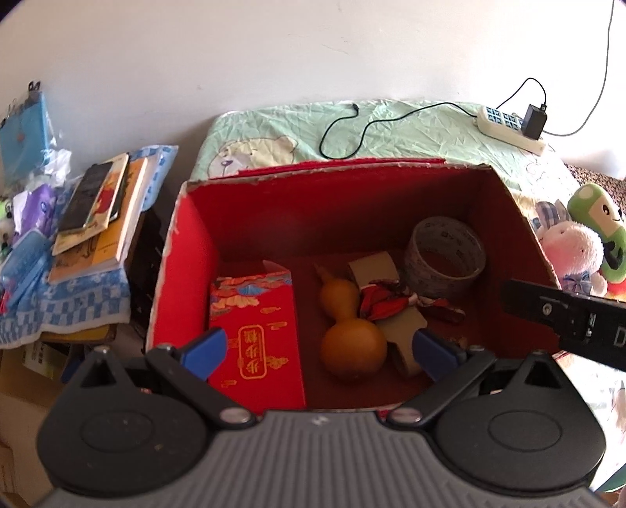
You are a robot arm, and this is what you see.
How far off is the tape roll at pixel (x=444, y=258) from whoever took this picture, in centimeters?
33.6

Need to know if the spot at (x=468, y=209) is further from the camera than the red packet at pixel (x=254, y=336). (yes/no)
yes

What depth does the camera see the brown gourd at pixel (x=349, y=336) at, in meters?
0.232

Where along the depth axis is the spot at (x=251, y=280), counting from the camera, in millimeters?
272

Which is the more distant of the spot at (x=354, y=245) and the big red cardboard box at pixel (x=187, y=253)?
spot at (x=354, y=245)

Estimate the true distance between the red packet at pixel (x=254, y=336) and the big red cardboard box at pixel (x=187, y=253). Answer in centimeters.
9.1

